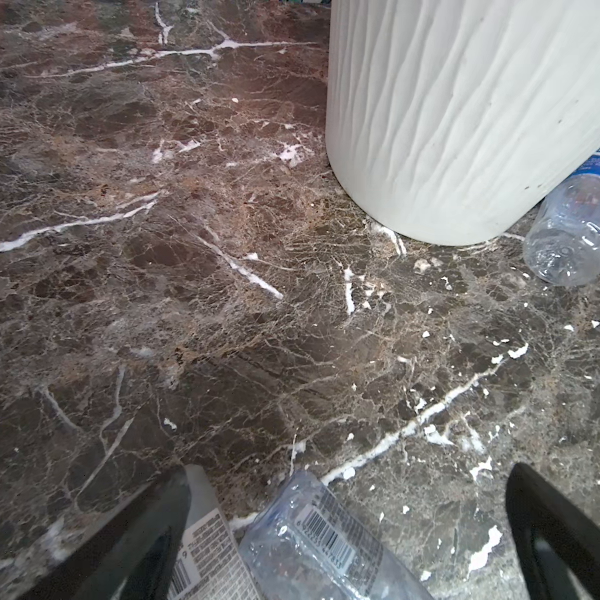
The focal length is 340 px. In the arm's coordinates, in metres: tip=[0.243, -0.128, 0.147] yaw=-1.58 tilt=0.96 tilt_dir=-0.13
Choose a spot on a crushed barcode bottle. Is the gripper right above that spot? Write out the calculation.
Crushed barcode bottle: pixel (312, 555)
Where the gripper would land: (311, 482)
Offset right in the image ≈ 0.000 m
Offset up in the image ≈ -0.028 m
Image right, in the arm's axes = (cos(yaw), sin(yaw)) = (cos(-1.58), sin(-1.58)) = (-0.009, -1.000)
Image up, in the arm's axes = (-sin(yaw), cos(yaw)) = (1.000, -0.009)
Move = offset right × image right + offset up × image up = 0.000 × (-0.009, -1.000) + (-0.028) × (1.000, -0.009) = (-0.028, 0.000) m
New position = tip + move = (0.243, -0.128) + (-0.028, 0.000) = (0.215, -0.128) m
Distance to move = √((-0.028)² + 0.000²) = 0.028 m
Lined up (within 0.02 m)? 0.028 ≥ 0.02, so no
